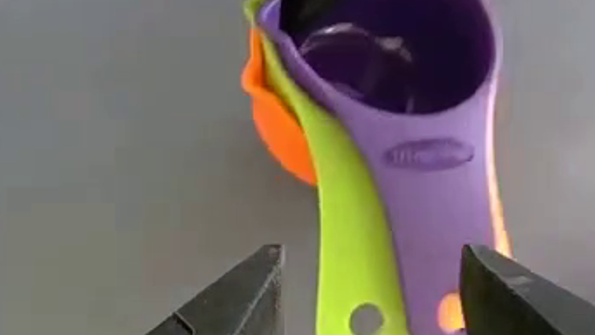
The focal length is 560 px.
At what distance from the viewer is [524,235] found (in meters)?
0.231

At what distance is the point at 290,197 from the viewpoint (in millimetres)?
244

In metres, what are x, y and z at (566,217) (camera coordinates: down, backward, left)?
(0.022, -0.234, -0.116)

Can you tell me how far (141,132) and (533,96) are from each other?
0.603 ft

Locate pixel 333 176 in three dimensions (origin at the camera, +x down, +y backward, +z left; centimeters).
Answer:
(0.2, -15.7, -1.0)

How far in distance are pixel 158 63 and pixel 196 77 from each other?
0.069 feet

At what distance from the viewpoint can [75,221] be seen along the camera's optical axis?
24.4 cm

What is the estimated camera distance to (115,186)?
25.1 centimetres

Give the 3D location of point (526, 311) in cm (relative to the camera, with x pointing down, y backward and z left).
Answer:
(2.0, -7.5, -3.1)

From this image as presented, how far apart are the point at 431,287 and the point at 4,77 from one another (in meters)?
0.232

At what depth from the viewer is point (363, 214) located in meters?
0.154

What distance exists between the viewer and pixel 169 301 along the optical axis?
0.227 meters

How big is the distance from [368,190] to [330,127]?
0.020 m

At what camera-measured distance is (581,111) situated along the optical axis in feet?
0.844

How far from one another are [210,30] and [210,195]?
9.0 centimetres

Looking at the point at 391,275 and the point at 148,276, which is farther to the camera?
the point at 148,276

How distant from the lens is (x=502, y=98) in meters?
0.262

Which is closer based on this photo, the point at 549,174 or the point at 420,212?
the point at 420,212

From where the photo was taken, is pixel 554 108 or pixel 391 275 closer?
pixel 391 275

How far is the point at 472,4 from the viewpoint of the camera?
0.183m

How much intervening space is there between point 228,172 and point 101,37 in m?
0.102
